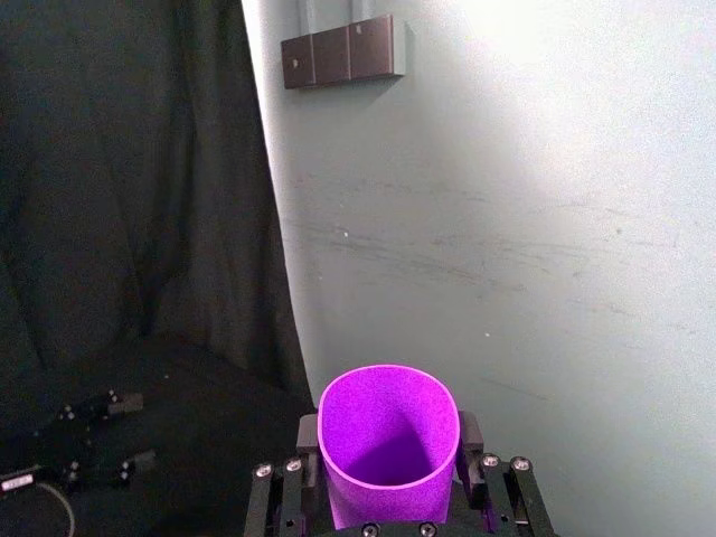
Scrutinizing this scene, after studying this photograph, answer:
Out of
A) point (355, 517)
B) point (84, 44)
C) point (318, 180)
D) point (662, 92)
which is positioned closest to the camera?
point (355, 517)

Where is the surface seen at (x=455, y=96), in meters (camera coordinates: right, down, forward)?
(0.156, -0.272, 0.692)

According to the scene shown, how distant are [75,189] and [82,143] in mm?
81

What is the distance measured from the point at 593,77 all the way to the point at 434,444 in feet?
1.899

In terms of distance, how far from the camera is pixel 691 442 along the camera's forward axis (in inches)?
23.77

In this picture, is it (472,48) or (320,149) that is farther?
(320,149)

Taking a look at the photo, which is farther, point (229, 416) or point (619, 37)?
point (229, 416)

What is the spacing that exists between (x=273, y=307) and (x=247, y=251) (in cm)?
13.7

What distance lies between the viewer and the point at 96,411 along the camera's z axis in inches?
18.34

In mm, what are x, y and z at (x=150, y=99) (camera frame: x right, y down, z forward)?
(-388, -320, 821)

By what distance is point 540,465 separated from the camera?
77.1cm

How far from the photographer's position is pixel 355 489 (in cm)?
13.5

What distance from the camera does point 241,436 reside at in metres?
0.604

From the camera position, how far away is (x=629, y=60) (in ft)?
1.758

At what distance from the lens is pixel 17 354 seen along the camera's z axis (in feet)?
2.522

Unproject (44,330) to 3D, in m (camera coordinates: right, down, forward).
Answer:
(-0.567, 0.111, 0.791)

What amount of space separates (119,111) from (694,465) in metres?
1.075

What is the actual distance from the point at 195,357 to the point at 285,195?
0.410m

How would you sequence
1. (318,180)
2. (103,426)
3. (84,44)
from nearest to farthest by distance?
(103,426), (84,44), (318,180)

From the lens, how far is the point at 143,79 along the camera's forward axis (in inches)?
31.74

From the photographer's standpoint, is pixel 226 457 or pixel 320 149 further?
pixel 320 149

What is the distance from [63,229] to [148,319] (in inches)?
9.71

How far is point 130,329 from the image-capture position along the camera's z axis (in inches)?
35.65
